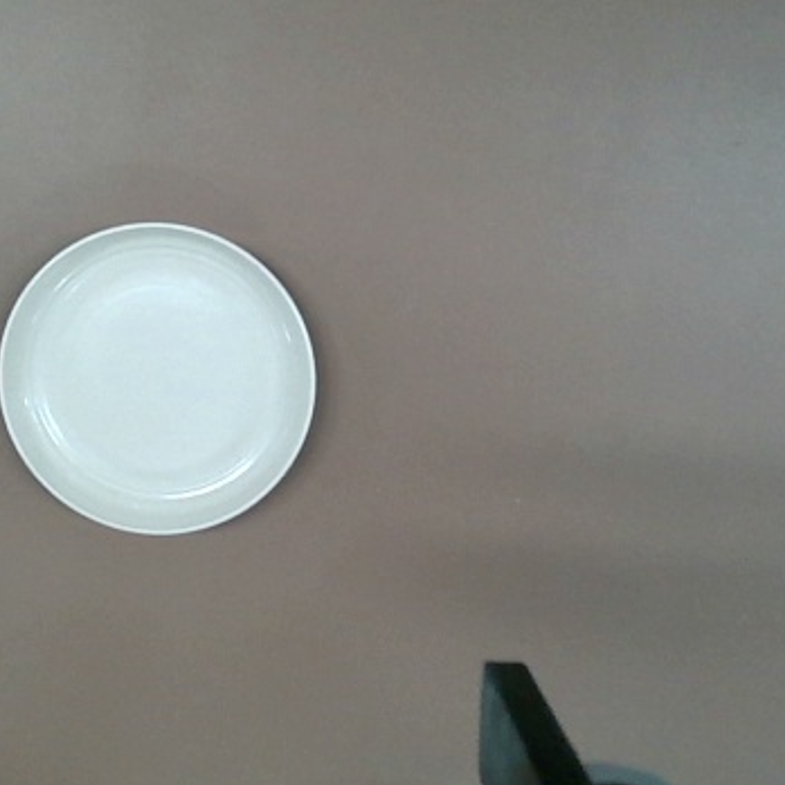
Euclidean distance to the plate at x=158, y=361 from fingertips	40.8 centimeters
